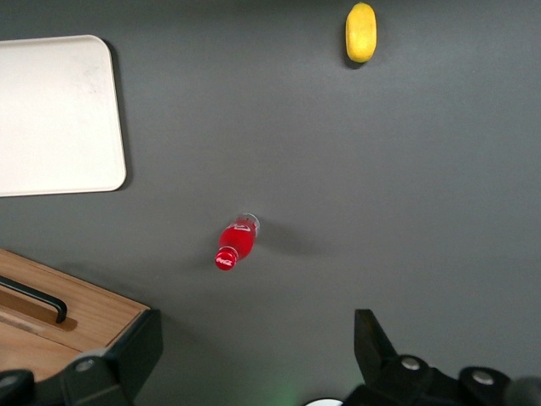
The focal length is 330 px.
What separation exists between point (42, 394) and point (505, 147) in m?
0.705

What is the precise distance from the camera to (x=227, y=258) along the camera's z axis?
1.450 feet

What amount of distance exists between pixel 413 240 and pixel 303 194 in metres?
0.225

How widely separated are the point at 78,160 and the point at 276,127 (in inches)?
14.55

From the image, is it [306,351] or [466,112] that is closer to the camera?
[466,112]

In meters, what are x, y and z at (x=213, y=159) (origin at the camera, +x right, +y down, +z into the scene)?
(-0.104, -0.080, 0.600)

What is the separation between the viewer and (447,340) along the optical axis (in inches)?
25.18

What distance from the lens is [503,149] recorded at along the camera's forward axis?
1.902 ft

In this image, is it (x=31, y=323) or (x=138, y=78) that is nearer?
(x=31, y=323)

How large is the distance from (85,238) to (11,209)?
14.9 cm

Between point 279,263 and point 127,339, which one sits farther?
point 279,263

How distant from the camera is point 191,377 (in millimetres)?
670

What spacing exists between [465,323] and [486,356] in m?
0.085

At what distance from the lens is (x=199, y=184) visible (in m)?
0.608

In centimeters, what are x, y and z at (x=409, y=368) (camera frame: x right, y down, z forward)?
(3.9, 4.7, 9.2)

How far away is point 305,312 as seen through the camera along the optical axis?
2.099 feet

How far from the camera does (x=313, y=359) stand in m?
0.655

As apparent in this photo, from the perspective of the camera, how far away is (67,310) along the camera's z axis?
0.558 m

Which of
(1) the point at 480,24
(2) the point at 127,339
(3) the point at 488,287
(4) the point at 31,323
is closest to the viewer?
(2) the point at 127,339

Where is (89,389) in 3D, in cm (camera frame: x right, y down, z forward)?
(-4.6, 4.8, 8.4)

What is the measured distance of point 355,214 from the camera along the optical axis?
60.7 cm

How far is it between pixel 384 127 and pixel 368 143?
0.040m

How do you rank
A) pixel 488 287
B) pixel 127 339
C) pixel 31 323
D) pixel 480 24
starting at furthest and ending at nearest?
1. pixel 488 287
2. pixel 480 24
3. pixel 31 323
4. pixel 127 339
